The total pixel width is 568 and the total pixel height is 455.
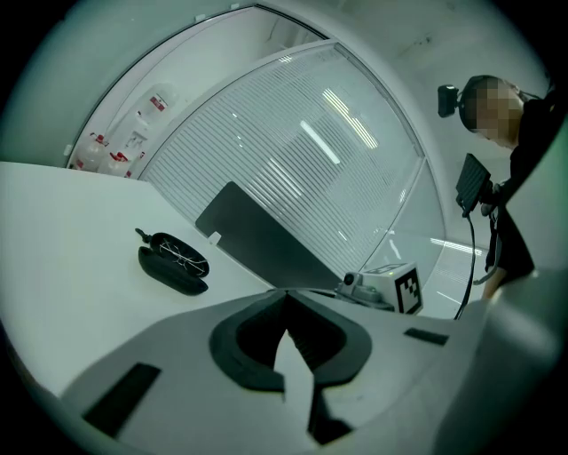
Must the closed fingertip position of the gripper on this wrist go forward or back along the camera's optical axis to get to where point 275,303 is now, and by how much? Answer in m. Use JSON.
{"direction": "back", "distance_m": 0.022}

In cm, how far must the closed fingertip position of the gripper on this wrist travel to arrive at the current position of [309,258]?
50.5

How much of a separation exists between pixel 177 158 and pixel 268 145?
0.393 metres

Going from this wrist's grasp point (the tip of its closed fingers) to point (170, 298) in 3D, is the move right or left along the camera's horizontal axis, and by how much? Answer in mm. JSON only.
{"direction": "left", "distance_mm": 215}

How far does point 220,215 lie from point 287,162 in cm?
36.2

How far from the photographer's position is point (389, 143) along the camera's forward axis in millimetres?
681

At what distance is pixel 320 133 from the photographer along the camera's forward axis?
574mm

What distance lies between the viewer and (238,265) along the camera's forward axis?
0.527 meters

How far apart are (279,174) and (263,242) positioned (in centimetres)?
29.8

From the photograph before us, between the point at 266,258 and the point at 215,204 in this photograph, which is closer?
the point at 215,204

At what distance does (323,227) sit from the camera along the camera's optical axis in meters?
0.639

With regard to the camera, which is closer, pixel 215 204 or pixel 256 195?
pixel 215 204

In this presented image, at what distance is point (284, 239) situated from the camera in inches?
21.80

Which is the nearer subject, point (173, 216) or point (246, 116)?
point (173, 216)

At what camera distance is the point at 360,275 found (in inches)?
6.41

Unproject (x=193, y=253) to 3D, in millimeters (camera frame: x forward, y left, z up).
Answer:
(315, 235, -71)

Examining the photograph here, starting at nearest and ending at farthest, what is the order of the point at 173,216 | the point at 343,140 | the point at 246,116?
the point at 173,216 → the point at 246,116 → the point at 343,140

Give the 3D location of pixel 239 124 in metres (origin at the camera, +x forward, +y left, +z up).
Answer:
(0.476, 0.185, 0.436)

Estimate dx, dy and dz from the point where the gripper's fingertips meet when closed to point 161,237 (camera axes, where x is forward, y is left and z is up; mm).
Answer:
(142, 294, 28)

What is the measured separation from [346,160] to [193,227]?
78.8 cm

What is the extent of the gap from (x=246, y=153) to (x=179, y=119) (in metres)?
0.336

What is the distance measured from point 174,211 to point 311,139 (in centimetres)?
67.5

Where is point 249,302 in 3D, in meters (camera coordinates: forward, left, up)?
(0.079, 0.021, -0.049)

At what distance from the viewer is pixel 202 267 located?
1.013ft

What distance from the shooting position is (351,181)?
0.646m

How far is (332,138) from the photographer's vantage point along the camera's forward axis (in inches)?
23.26

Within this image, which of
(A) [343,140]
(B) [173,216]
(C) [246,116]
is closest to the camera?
(B) [173,216]
